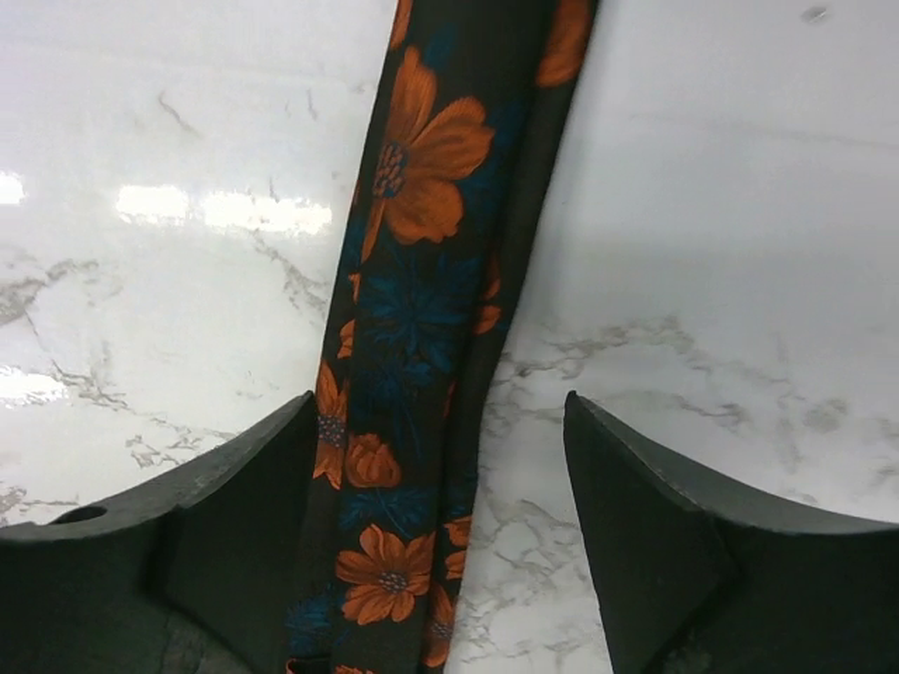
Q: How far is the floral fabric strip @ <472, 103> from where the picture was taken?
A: 126mm
